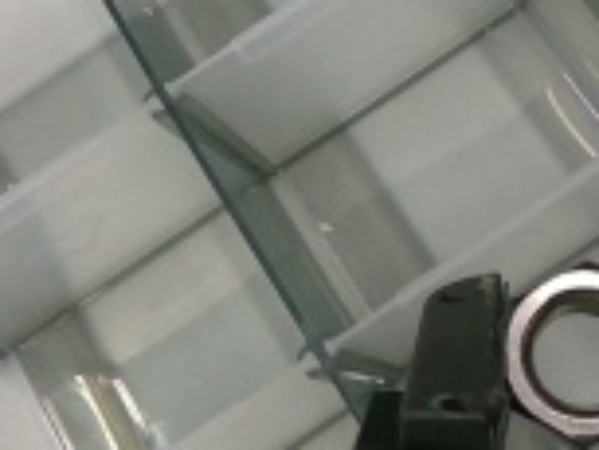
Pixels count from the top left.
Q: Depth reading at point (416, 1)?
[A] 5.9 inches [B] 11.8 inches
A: [A]
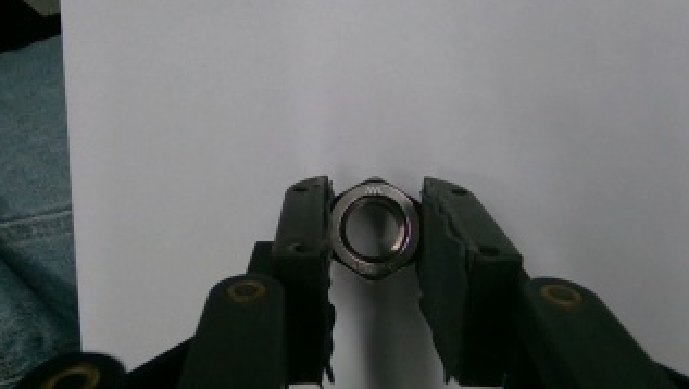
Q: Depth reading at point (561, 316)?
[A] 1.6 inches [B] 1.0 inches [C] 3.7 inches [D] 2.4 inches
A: [D]
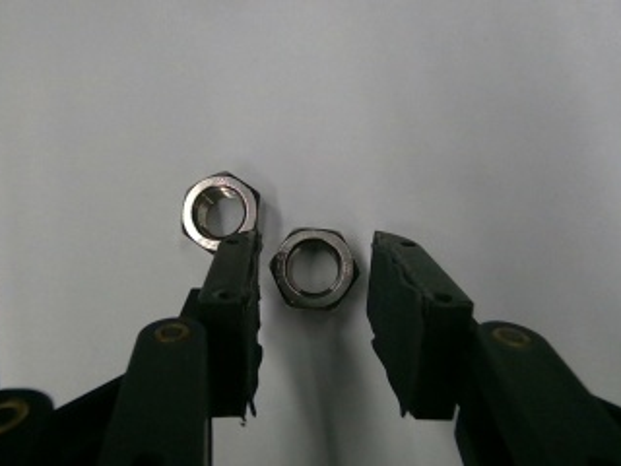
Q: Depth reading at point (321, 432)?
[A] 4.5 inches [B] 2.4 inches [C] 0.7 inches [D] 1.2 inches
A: [A]
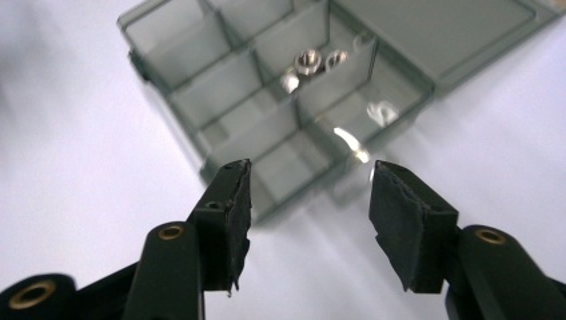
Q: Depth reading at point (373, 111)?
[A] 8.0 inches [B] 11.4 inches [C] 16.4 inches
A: [A]
